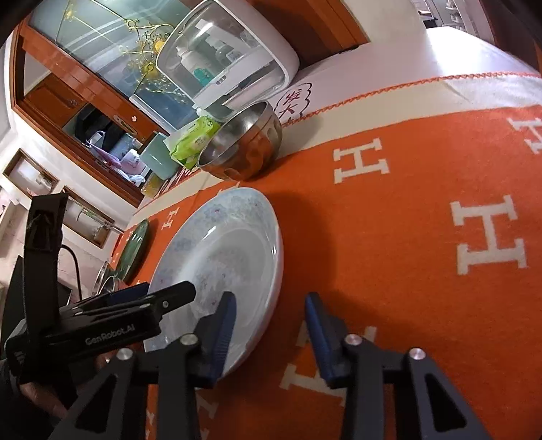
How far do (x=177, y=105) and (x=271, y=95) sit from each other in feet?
1.570

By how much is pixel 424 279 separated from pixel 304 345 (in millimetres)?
76

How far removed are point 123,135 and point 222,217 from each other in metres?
2.359

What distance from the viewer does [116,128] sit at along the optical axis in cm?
176.4

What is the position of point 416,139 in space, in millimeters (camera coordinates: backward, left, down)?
(-140, -115, -66)

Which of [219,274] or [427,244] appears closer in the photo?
[427,244]

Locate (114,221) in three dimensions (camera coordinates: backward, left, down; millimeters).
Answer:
(-1605, 1395, -18)

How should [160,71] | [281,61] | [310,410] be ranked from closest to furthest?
[310,410] < [281,61] < [160,71]

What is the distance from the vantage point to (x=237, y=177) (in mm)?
245

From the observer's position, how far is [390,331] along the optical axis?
0.286 feet

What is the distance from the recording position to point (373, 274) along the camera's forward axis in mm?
111

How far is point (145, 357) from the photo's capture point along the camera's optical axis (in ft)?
0.206

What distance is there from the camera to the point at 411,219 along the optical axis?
0.370ft

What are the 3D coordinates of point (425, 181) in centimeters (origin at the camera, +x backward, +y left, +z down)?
(-11.8, -10.1, -2.7)

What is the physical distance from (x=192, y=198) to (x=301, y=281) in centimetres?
28.6

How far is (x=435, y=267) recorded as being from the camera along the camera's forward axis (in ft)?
0.293

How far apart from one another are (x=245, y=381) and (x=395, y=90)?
0.310 metres

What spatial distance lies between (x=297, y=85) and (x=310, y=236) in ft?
1.232

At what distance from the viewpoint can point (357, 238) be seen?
13.1 cm

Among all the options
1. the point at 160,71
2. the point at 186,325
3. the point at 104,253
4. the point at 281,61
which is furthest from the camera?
the point at 104,253

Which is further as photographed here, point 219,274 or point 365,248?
point 219,274

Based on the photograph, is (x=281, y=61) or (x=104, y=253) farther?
(x=104, y=253)

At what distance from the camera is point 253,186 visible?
248 mm
